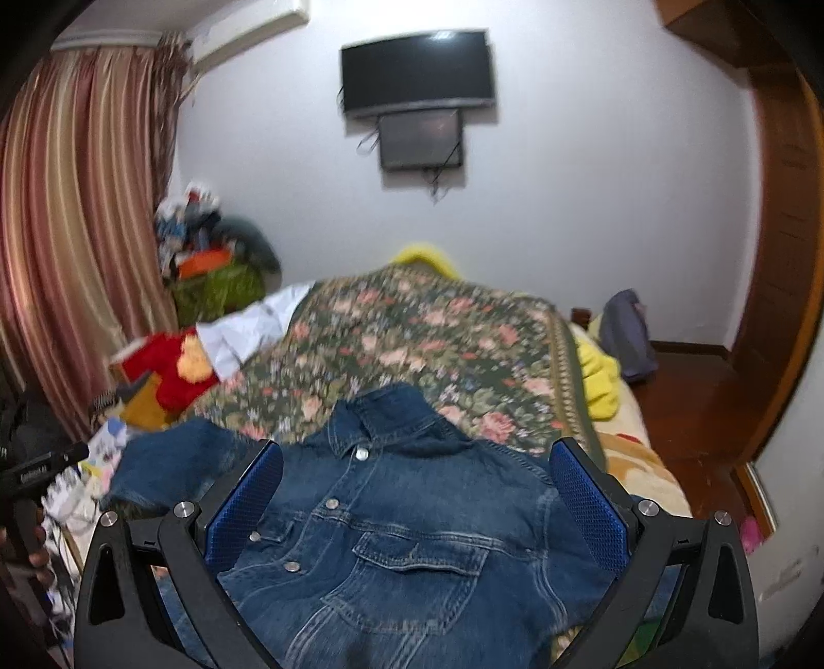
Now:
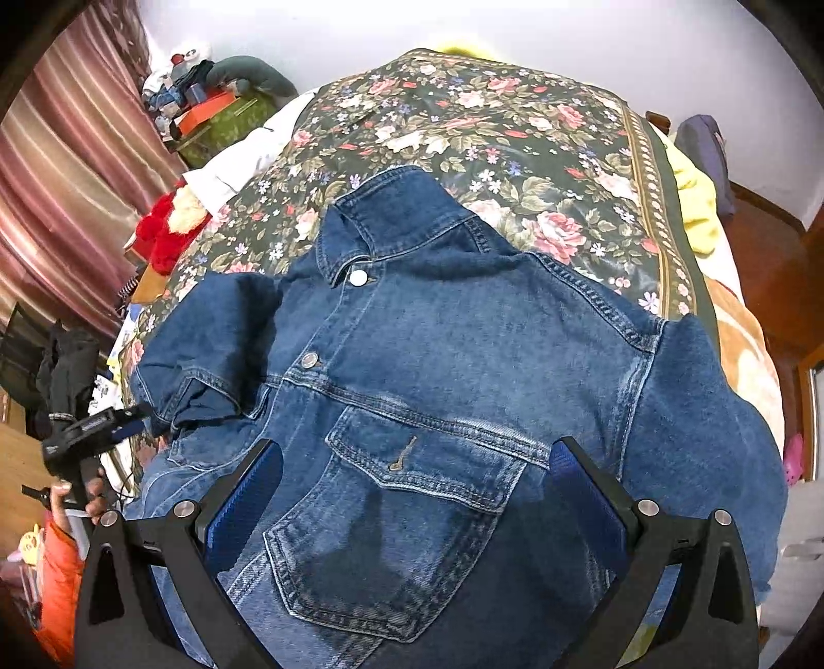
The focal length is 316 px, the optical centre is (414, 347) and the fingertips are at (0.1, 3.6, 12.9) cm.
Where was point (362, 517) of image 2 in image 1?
[389, 588]
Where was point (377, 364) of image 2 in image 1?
[385, 506]
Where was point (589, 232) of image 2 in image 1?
[517, 422]
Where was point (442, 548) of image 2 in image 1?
[446, 595]
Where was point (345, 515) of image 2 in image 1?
[378, 588]
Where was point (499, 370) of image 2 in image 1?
[464, 506]
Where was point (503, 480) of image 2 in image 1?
[476, 559]
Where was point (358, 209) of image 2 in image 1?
[366, 407]
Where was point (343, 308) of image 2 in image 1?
[352, 473]
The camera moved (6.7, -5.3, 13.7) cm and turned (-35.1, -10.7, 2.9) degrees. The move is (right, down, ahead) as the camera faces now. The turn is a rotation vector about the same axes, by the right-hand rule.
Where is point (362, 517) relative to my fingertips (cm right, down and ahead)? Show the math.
Match in image 1: (389, 588)
Lens distortion: too large to triangulate
Estimated depth ≈ 16.7 cm
Right of the camera ≈ -3.1 cm
Down from the camera ≈ 10.2 cm
Offset = (right, down, depth) - fingertips = (-3.1, 10.2, 16.7) - (0.1, 3.6, 12.9) = (-3.2, 6.6, 3.8) cm
Between the fingers? no
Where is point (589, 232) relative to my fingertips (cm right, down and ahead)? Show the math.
Match in image 1: (517, 422)
Lens distortion: too large to triangulate
Estimated depth ≈ 23.6 cm
Right of the camera ≈ 15.6 cm
Down from the camera ≈ -10.2 cm
Offset = (right, down, depth) - fingertips = (15.6, -10.2, 23.6) - (0.1, 3.6, 12.9) = (15.5, -13.8, 10.7) cm
Between the fingers? no
